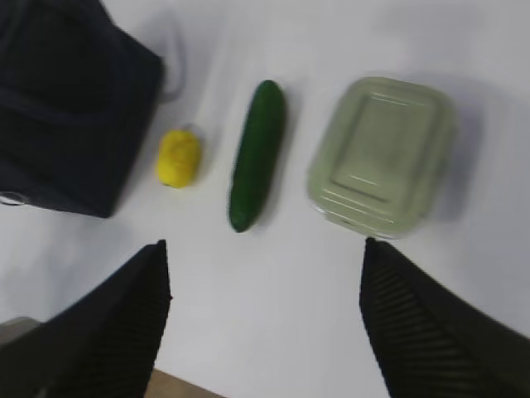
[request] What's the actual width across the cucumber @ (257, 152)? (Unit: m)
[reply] 0.045
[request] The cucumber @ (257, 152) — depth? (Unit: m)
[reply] 0.419
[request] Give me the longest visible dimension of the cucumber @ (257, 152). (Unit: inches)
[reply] 6.6
